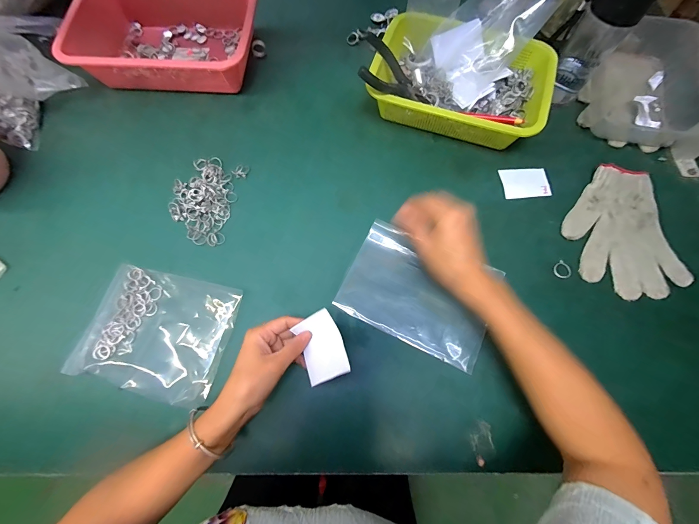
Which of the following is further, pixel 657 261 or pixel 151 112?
pixel 151 112

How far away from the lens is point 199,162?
505mm

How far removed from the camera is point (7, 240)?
0.469 metres

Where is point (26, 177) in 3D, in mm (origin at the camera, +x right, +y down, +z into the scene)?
(-534, -139, 509)

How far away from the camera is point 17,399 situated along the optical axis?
40.7 cm

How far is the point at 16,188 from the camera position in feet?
1.658

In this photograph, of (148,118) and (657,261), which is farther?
(148,118)

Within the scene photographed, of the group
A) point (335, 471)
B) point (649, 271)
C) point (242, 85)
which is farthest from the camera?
point (242, 85)

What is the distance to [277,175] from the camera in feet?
1.632

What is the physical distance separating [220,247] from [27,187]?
35.3 centimetres

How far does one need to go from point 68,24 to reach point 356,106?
0.484 metres

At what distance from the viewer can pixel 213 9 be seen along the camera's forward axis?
1.883 ft

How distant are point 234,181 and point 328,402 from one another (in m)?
0.359

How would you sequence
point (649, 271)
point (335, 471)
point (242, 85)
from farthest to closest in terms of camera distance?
point (242, 85), point (649, 271), point (335, 471)

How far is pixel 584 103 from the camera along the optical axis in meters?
0.541

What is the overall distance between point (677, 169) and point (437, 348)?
0.501 m

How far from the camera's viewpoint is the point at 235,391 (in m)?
0.310

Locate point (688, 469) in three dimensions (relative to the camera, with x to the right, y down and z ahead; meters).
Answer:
(0.388, 0.237, 0.352)

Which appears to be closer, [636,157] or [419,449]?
[419,449]

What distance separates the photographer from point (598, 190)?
477mm

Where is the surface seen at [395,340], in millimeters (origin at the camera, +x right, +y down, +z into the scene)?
(62, 106, 414)

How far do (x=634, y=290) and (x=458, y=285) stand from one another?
303 mm

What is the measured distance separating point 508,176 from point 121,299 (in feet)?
1.990
